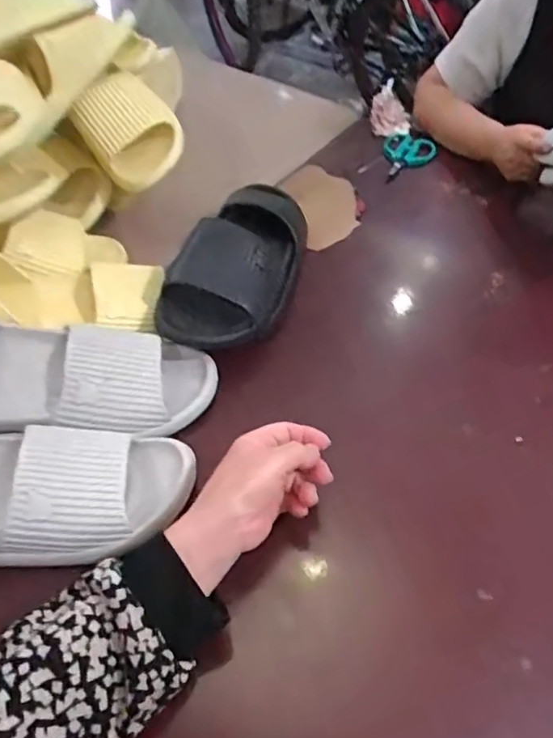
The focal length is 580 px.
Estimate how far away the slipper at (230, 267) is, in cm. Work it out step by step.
Edges: (258, 184), (209, 351)
Real size across the view ≈ 19.6 cm
Apparent size = √((258 - 209)² + (351 - 184)²) = 174 px
Depth = focal length · real size / apparent size = 580 · 19.6 / 174 = 65.3 cm
